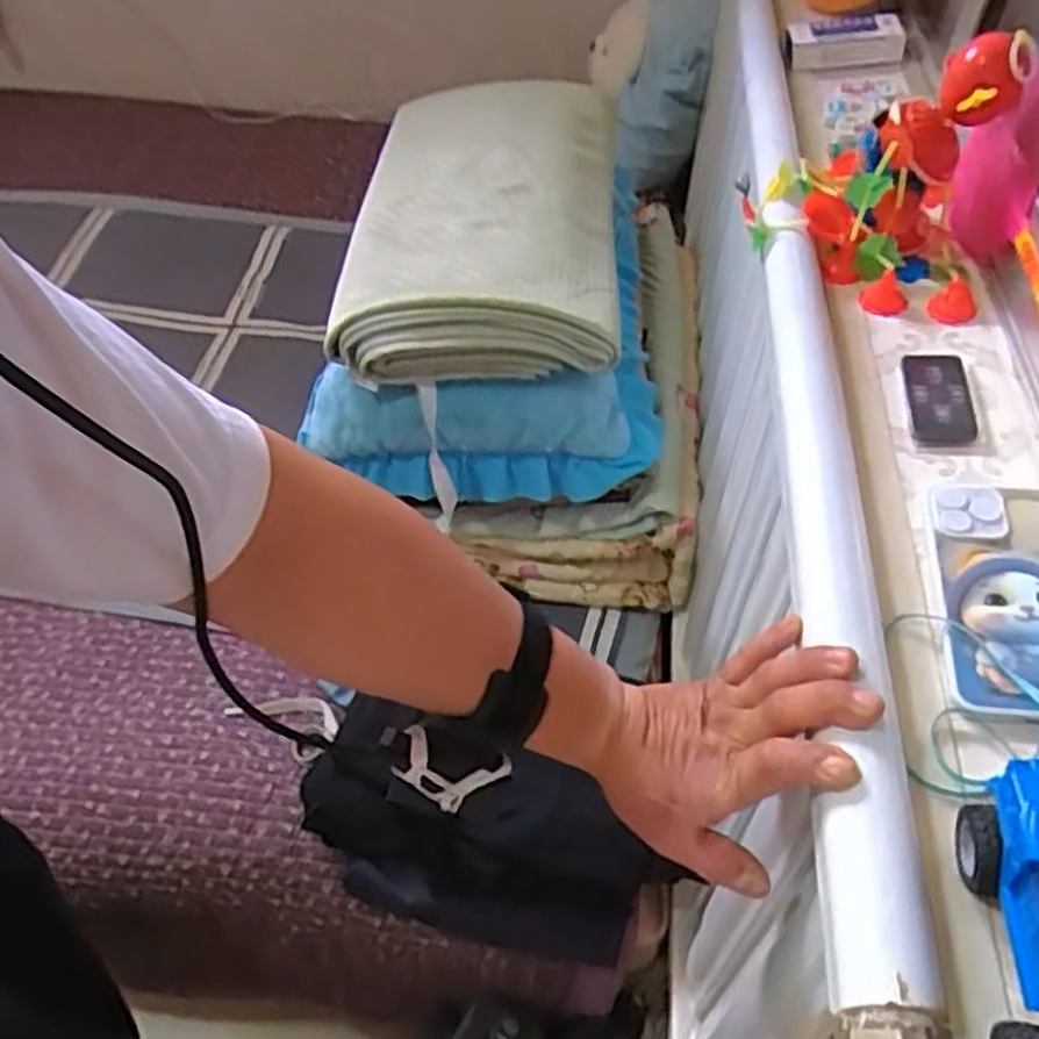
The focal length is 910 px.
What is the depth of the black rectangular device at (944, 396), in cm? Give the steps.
Edge pixels: (939, 354), (939, 448)
Physical size ≈ 6.3 cm
Size in the image = 448 - 354 = 94 px
Depth = focal length * physical size / size in the image = 910 * 6.3 / 94 = 61.0 cm
